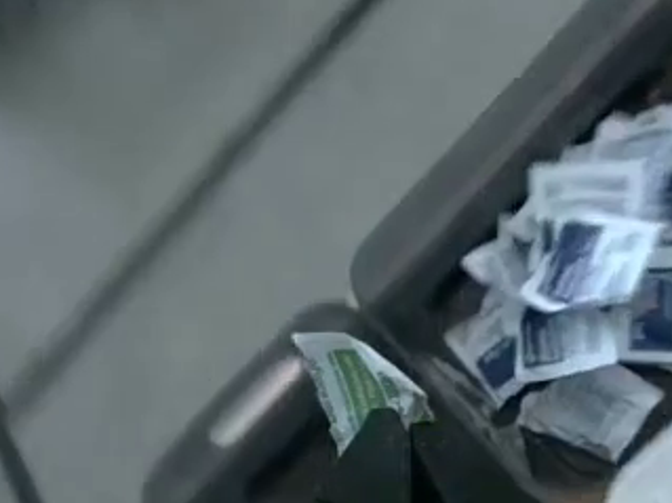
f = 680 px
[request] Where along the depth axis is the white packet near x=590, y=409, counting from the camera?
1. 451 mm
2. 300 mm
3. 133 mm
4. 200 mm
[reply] 2. 300 mm
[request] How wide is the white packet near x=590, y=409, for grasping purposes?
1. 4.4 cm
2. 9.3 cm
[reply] 1. 4.4 cm
